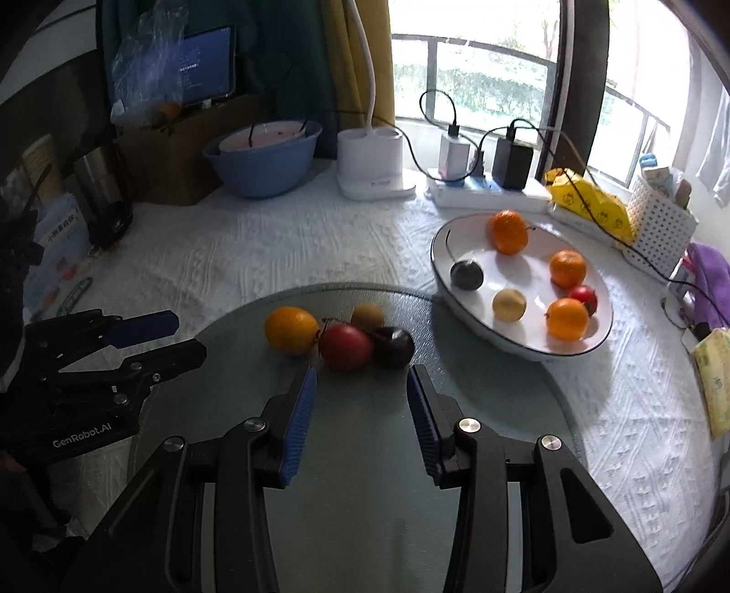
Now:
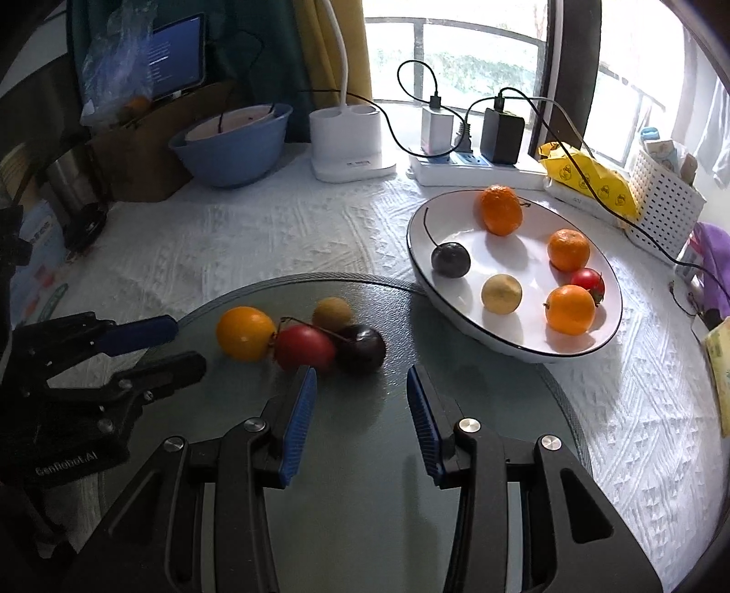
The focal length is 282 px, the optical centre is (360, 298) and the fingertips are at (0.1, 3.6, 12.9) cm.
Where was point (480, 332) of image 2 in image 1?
[492, 334]
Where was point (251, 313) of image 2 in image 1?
[298, 313]
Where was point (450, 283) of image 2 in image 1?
[466, 295]
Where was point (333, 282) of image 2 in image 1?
[364, 290]
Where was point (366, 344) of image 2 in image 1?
[398, 342]
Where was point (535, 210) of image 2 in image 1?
[539, 233]
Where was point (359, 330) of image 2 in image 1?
[393, 330]
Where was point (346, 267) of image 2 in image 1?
[375, 277]
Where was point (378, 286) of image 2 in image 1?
[404, 295]
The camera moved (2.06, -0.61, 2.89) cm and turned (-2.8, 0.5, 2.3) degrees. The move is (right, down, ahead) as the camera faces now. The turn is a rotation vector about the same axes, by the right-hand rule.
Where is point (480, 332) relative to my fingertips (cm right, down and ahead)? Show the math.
In image 1: (492, 334)
Lens distortion: small
With the camera's turn undone = (492, 334) rotated by (2.8, -0.5, -2.3) degrees = (489, 315)
Parallax in y = 315 - 332 = -17 px
Pixels from centre = 315 - 298 = 17 px
Depth = (focal length * move down - pixels from centre * move ahead) / parallax = (282 * (-0.61) - 17 * 2.89) / (-17) = (-172.02 - 49.13) / (-17) = -221.15 / (-17) = 13.0 cm
Right of the camera ≈ 6.0 cm
Down from the camera ≈ 1.7 cm
Offset = (right, down, depth) - fingertips = (6.0, 1.7, 13.0) - (0.1, 3.6, 12.9) = (5.9, -1.9, 0.1) cm
If I closed now, would that point be between the fingertips? no
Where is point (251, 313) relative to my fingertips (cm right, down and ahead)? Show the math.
In image 1: (298, 313)
Lens distortion: too large to triangulate
Estimated depth ≈ 15.0 cm
Right of the camera ≈ -6.1 cm
Down from the camera ≈ 0.8 cm
Offset = (right, down, depth) - fingertips = (-6.1, 0.8, 15.0) - (0.1, 3.6, 12.9) = (-6.2, -2.8, 2.1) cm
If I closed now, would that point be between the fingertips? no
